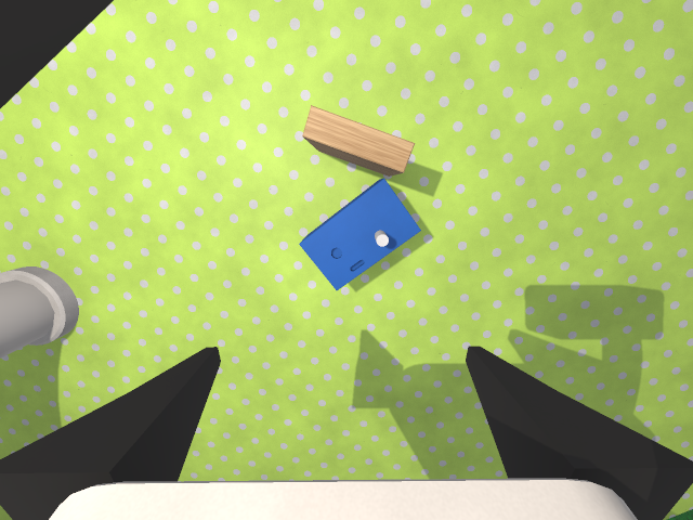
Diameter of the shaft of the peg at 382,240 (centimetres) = 1.0
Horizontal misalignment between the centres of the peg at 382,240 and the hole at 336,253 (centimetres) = 4.2
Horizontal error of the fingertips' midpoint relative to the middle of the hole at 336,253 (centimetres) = 1.7
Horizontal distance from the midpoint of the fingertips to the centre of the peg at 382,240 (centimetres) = 3.9
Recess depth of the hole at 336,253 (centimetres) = 0.4
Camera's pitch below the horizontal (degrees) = 76
